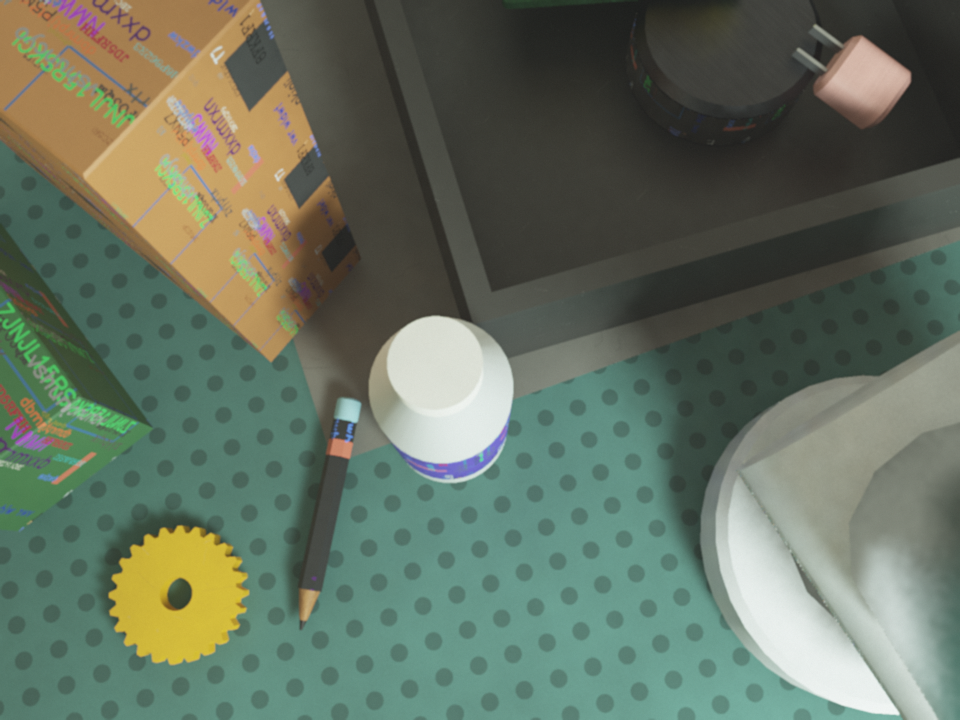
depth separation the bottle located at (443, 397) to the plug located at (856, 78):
109 millimeters
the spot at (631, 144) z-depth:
437 millimeters
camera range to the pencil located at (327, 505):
392 millimeters
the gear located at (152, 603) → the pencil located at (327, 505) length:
83 millimeters
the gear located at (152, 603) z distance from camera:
385 millimeters
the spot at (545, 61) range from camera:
447 millimeters
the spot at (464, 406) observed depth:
295 millimeters
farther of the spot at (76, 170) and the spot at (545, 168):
the spot at (545, 168)
